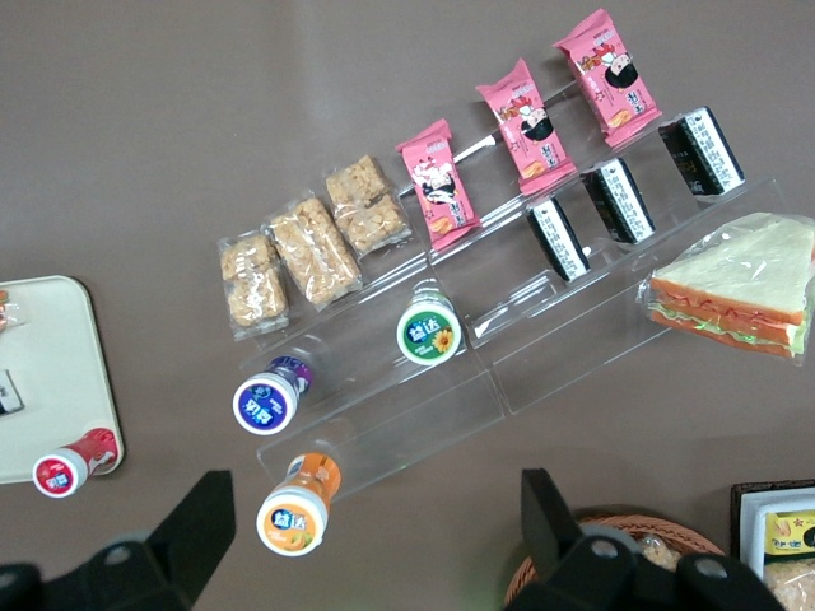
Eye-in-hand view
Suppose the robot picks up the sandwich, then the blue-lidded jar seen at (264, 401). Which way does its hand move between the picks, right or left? left
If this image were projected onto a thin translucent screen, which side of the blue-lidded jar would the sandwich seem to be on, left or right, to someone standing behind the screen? left
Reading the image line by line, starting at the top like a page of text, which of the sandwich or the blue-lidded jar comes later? the blue-lidded jar
